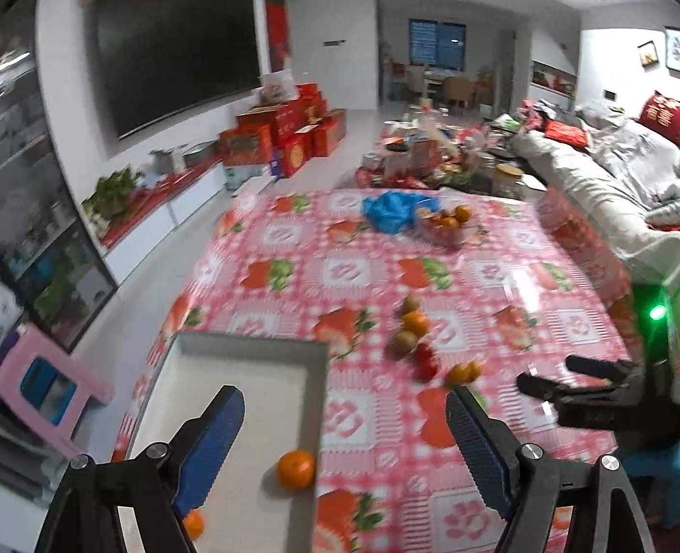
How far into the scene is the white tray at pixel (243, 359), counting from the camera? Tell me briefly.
35.9 centimeters.
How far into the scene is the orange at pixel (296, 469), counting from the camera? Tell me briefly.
22.7 centimeters.
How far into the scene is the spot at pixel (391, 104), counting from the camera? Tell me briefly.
517.4 centimeters.
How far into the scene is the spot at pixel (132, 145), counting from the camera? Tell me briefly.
146.6 centimeters.
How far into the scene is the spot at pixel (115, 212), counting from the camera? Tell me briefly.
133.5 centimeters.
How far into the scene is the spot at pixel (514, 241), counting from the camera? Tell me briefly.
55.0 centimeters.
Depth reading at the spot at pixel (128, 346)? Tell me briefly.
Close to 105.7 centimeters.
